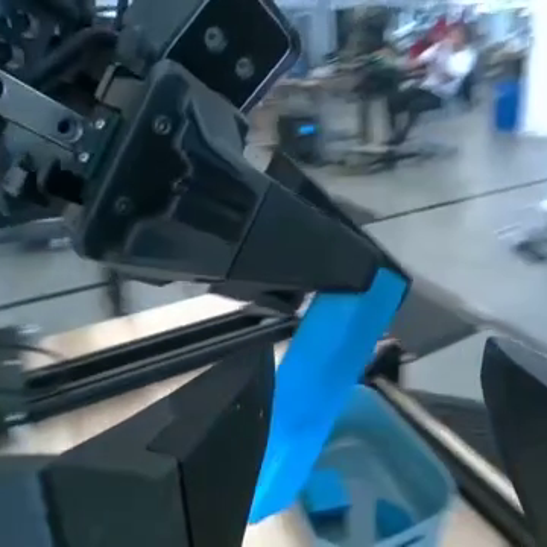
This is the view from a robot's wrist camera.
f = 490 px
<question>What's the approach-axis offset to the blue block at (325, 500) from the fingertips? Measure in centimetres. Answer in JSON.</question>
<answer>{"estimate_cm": 21.1}</answer>
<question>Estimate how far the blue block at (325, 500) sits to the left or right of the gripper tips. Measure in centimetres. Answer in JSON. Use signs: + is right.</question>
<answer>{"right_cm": -1.5}</answer>
